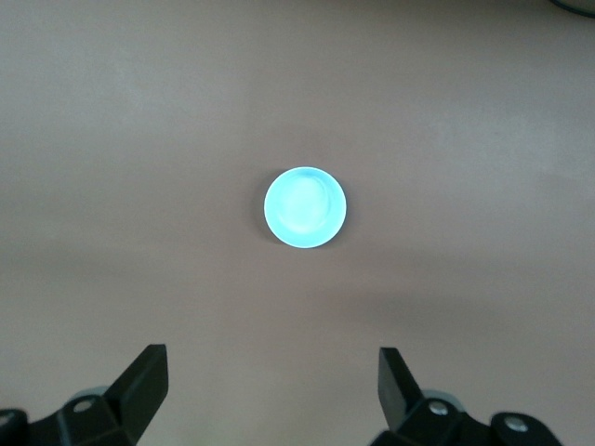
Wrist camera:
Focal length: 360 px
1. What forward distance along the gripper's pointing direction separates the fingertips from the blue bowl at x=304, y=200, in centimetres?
around 41.0 centimetres
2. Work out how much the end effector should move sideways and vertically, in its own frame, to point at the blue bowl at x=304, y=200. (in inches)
0.9 inches right / 2.0 inches up
